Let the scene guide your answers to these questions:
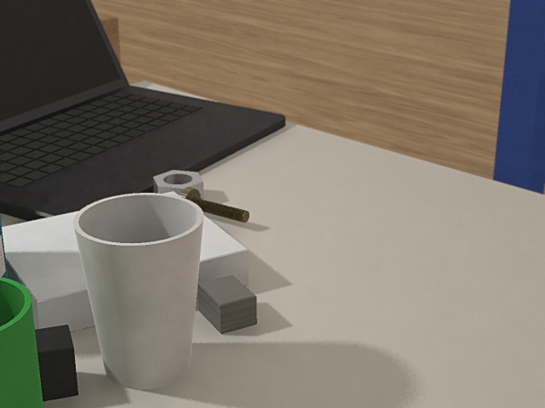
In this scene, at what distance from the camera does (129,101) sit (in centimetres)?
103.9

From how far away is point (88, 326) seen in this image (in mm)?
625

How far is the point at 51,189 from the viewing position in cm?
81.1

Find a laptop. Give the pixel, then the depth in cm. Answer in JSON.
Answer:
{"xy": [94, 116], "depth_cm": 99.2}

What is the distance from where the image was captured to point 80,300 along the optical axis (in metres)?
0.61

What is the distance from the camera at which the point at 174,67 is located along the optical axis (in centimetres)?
394.6

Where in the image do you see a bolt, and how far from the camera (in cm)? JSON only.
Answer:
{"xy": [214, 206], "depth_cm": 77.0}

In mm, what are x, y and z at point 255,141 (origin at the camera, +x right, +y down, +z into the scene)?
(-16, -62, 956)

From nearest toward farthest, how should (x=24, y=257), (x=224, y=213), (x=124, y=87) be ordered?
(x=24, y=257) < (x=224, y=213) < (x=124, y=87)

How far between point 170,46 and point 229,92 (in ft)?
2.52

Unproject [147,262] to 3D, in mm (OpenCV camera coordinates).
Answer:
(-67, 31, 519)

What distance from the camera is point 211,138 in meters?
0.93

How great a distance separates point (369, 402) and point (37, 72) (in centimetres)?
60.0

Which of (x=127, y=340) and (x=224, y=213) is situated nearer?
(x=127, y=340)

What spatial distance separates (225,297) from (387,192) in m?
0.27

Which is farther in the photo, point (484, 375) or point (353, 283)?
point (353, 283)

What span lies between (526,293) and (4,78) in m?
0.57

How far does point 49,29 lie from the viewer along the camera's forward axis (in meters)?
1.03

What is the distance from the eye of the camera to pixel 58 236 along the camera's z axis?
0.69 metres
